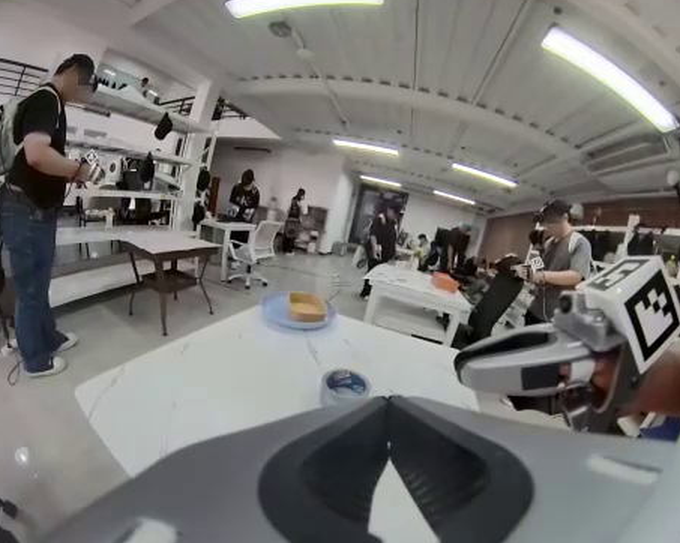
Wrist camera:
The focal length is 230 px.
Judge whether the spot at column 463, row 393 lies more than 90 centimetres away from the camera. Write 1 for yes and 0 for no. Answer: 0
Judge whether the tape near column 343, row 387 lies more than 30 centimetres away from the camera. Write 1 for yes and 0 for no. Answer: 1
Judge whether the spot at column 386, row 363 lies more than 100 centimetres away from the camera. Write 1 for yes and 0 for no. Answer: 0
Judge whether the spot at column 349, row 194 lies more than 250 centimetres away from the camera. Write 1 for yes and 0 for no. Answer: 1
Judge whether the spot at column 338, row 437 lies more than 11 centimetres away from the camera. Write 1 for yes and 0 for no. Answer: 0
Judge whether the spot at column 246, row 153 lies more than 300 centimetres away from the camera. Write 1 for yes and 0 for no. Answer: 1
